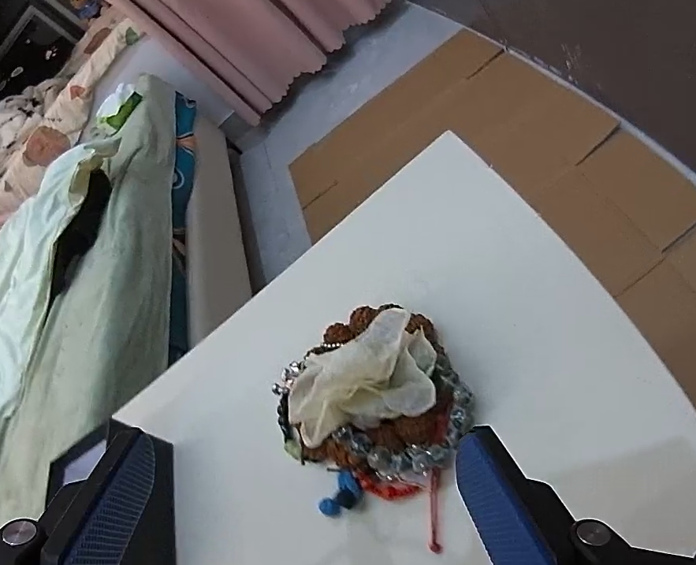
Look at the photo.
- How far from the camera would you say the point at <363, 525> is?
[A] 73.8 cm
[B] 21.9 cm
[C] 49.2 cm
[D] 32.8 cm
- B
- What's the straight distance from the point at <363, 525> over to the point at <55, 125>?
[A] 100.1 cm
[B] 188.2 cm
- B
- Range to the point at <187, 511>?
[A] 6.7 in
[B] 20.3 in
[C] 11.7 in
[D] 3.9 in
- C
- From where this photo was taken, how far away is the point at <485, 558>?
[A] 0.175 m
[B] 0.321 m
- A
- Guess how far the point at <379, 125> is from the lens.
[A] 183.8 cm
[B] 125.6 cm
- B
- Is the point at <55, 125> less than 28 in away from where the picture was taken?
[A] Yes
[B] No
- B
